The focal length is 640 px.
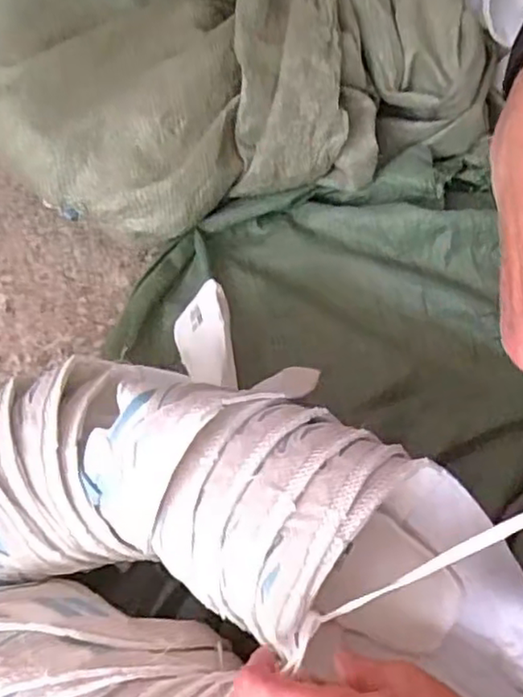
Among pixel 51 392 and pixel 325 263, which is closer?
pixel 51 392

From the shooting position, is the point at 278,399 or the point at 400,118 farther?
the point at 400,118

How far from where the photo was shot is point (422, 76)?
2.607 feet

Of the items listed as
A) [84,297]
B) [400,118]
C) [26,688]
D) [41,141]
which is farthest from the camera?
[400,118]

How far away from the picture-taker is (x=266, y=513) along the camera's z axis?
0.423 metres

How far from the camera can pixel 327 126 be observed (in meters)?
0.723

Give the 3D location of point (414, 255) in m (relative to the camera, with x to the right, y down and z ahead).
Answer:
(0.186, -0.114, 0.763)

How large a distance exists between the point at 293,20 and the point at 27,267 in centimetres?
42.2

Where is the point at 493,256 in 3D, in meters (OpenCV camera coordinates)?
(0.290, -0.115, 0.782)

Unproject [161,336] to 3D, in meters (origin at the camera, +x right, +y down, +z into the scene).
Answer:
(-0.110, -0.014, 0.703)

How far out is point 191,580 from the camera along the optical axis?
0.451 m

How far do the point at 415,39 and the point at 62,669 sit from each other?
789mm

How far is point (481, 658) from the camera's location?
48.3cm

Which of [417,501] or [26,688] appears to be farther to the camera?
[417,501]

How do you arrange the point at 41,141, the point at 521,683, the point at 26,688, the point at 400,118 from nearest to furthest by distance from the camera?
the point at 26,688 < the point at 521,683 < the point at 41,141 < the point at 400,118

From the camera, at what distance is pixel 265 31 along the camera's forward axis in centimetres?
72.8

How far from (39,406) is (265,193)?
1.308 feet

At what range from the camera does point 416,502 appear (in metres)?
0.491

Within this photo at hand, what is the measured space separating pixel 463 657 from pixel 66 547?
0.305 m

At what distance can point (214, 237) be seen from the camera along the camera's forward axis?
0.771 meters

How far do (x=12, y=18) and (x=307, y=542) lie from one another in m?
0.635

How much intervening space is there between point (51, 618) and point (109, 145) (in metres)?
0.459

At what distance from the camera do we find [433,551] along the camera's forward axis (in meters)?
0.475
